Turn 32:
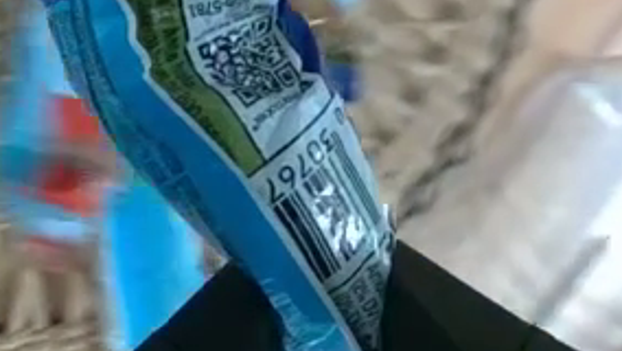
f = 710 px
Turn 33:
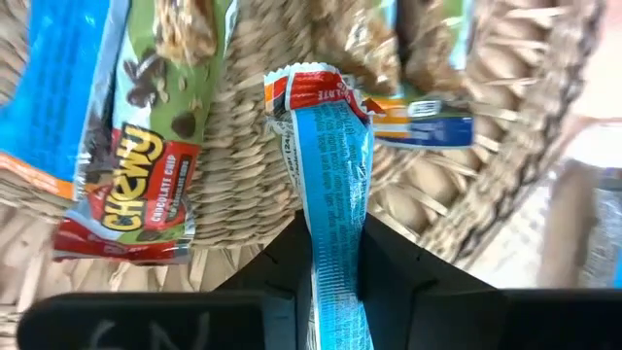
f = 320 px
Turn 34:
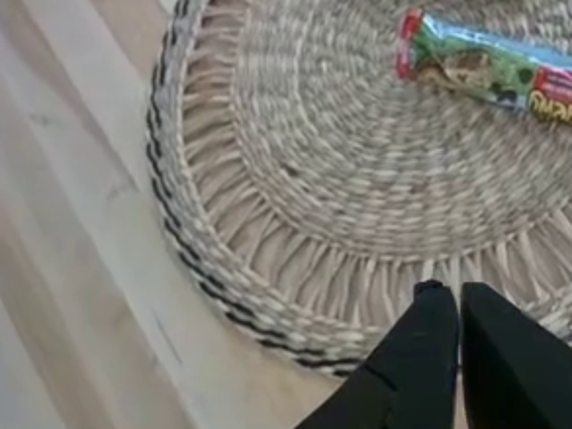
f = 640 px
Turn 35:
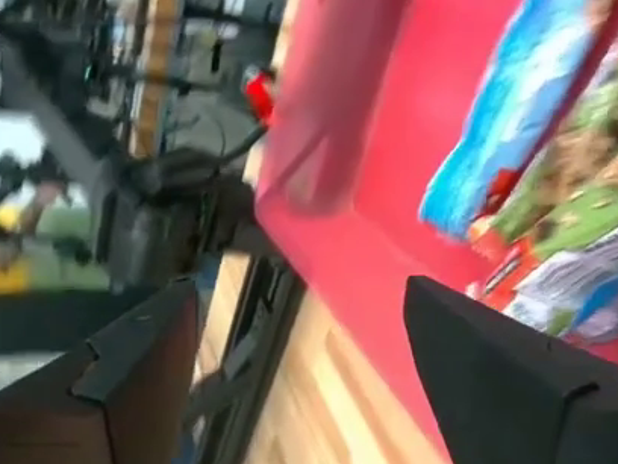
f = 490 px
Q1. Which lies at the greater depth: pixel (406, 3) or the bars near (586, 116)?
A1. pixel (406, 3)

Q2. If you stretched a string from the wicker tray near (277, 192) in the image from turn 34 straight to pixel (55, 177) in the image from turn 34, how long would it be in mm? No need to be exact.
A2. approximately 179 mm

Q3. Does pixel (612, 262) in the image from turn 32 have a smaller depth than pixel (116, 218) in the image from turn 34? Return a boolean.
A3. true

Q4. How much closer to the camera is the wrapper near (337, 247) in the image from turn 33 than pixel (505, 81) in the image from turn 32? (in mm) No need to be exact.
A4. 197 mm

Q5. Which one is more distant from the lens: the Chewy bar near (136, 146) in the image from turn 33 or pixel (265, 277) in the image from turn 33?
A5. the Chewy bar near (136, 146) in the image from turn 33

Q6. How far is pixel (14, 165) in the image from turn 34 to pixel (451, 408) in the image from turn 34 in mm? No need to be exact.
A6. approximately 485 mm

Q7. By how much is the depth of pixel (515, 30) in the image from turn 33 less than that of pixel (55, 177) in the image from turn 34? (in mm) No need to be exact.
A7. 333 mm

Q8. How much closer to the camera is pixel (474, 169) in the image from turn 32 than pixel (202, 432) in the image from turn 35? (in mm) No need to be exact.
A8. 270 mm

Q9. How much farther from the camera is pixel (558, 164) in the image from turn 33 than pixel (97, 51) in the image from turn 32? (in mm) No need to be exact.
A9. 88 mm

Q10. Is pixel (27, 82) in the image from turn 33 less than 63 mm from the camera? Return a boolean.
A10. false

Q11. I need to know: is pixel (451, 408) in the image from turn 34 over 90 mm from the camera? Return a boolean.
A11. false

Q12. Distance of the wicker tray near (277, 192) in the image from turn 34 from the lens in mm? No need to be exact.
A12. approximately 383 mm

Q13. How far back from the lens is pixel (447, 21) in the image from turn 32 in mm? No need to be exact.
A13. approximately 264 mm

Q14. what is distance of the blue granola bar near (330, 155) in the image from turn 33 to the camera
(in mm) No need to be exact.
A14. approximately 84 mm

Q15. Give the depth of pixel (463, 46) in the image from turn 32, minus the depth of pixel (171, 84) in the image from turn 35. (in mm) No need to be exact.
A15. -998 mm

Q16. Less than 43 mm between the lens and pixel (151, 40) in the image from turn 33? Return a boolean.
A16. false

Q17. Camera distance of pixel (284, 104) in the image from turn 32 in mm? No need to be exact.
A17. approximately 83 mm

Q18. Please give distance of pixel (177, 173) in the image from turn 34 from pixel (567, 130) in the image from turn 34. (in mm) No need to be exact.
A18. approximately 238 mm

